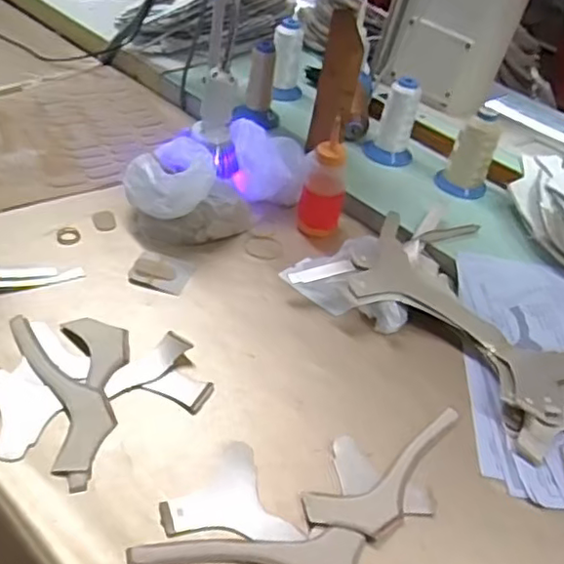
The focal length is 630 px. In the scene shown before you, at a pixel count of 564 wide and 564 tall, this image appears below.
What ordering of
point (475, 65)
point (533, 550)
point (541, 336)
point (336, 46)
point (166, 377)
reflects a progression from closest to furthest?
point (533, 550) → point (166, 377) → point (541, 336) → point (336, 46) → point (475, 65)

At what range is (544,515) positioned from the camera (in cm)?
53.1

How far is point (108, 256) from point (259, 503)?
335 millimetres

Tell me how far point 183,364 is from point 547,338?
0.380 meters

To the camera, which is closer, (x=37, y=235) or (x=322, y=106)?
(x=37, y=235)

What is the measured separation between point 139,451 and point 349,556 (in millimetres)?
191

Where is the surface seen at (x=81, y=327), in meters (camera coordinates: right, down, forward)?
(-0.194, 0.044, 0.609)

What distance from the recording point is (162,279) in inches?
26.78

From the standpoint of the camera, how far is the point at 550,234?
2.515 feet

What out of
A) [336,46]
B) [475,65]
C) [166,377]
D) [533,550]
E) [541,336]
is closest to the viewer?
[533,550]

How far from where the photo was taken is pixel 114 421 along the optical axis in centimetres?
54.3

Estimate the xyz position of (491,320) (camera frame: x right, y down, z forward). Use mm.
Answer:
(226, 42, 691)

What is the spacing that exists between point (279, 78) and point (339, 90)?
215 millimetres

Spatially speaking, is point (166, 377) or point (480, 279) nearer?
point (166, 377)

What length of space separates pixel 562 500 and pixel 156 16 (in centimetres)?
89.9

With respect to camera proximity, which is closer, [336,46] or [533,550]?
[533,550]

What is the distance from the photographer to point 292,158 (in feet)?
2.605

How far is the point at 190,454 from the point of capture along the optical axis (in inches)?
20.98

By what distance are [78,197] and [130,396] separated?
0.992 feet

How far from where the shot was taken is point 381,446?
558 millimetres

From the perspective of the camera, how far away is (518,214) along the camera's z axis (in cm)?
80.7

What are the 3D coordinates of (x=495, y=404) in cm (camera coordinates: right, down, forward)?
(20.5, 11.8, 61.1)

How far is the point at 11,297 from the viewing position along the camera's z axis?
0.626 metres
